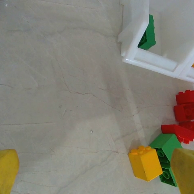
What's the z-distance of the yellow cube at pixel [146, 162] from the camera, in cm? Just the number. 23.6
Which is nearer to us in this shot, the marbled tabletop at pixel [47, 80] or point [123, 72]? marbled tabletop at pixel [47, 80]
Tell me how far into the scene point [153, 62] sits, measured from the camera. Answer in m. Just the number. 0.277
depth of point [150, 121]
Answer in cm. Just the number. 29.5
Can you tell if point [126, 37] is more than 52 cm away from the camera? No.
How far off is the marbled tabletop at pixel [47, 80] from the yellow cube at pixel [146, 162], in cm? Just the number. 19.1
